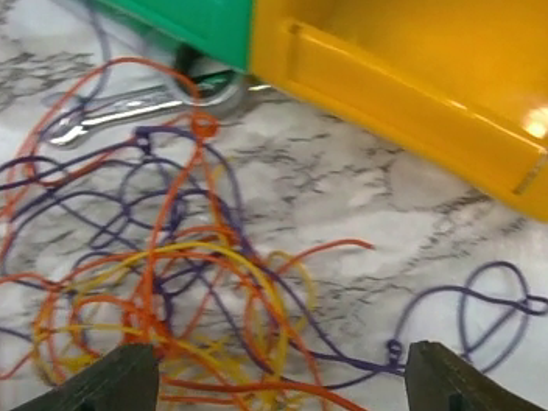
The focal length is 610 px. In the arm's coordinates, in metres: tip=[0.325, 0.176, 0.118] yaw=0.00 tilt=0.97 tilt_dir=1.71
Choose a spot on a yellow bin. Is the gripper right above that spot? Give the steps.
Yellow bin: pixel (505, 39)
Spot straight below the gripper: (341, 346)
Offset right in the image ≈ 0.067 m
Offset up in the image ≈ 0.116 m
Image right, in the arm's axes = (cos(yaw), sin(yaw)) = (cos(0.00), sin(0.00)) = (1.000, 0.000)
Image up, in the arm's axes = (-sin(yaw), cos(yaw)) = (0.000, 1.000)
Move = offset right · image right + offset up · image up = 0.067 · (1.000, 0.000) + 0.116 · (0.000, 1.000) = (0.067, 0.116) m
Goal = tip + move = (0.325, 0.176) + (0.067, 0.116) = (0.392, 0.292) m
Length of the move = √(0.067² + 0.116²) = 0.134 m
Lined up (within 0.02 m)? 0.134 ≥ 0.02, so no
